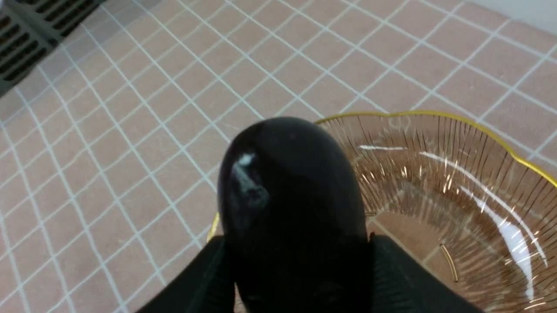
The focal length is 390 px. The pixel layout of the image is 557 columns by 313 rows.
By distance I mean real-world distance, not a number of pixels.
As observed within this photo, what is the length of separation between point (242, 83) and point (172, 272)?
0.775 ft

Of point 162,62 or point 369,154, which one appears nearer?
point 369,154

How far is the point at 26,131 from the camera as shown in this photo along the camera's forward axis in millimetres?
559

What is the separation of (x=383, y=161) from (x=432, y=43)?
0.162 metres

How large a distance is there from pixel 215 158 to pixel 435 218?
0.231 metres

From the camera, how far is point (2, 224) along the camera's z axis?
0.474 m

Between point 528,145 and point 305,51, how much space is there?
261 mm

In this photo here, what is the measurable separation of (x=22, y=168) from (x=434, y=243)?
0.509 metres

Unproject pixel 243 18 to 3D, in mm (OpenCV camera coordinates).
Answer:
(-60, -203, 552)

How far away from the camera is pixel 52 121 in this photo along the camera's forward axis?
21.75 inches

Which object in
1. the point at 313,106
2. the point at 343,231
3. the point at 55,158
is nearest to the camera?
the point at 343,231

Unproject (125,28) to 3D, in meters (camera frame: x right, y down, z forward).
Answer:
(-0.255, -0.214, 0.627)

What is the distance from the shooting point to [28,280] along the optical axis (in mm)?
416

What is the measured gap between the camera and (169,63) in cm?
54.7

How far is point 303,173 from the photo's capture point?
9.5 cm

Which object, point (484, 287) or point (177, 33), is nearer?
point (484, 287)

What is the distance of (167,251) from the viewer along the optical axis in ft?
1.248

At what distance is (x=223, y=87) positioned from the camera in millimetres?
488

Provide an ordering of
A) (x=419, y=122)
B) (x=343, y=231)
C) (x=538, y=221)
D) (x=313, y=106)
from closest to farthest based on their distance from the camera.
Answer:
(x=343, y=231)
(x=538, y=221)
(x=419, y=122)
(x=313, y=106)

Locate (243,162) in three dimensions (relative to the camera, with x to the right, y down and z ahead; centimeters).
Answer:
(-1.1, 0.0, 9.8)

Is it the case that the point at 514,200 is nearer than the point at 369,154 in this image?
Yes

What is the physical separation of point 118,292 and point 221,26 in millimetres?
370

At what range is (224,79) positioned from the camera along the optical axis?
49.6 cm
